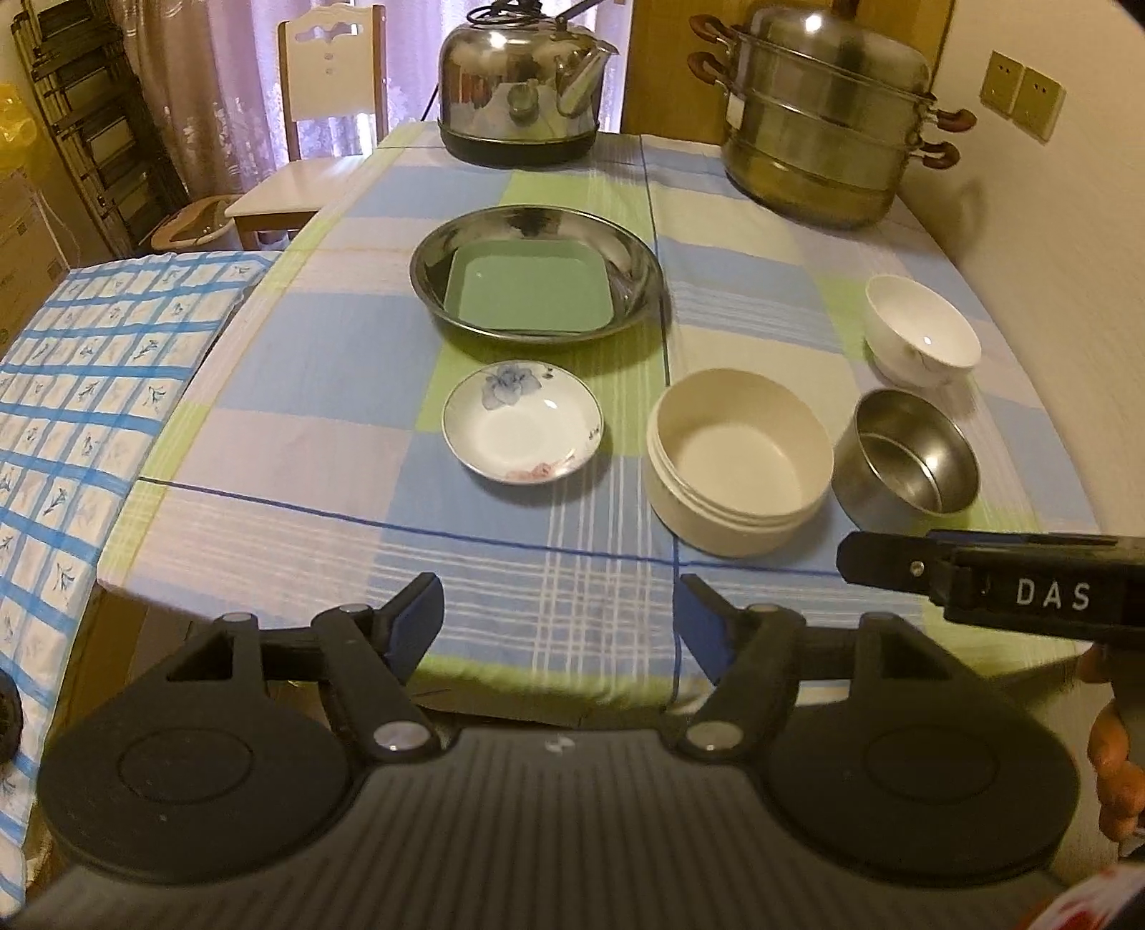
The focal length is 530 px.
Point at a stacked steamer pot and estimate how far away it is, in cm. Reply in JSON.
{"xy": [824, 122], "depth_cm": 46.3}
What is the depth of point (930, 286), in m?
0.526
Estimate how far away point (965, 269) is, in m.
0.561
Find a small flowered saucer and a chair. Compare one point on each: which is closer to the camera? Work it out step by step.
Small flowered saucer: at (523, 430), depth ≈ 35.3 cm
Chair: at (298, 187), depth ≈ 130.8 cm
Comparison: 35.3 < 130.8
Answer: small flowered saucer
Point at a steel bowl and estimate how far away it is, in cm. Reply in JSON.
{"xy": [906, 462], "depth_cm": 35.0}
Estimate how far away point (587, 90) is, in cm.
52.7
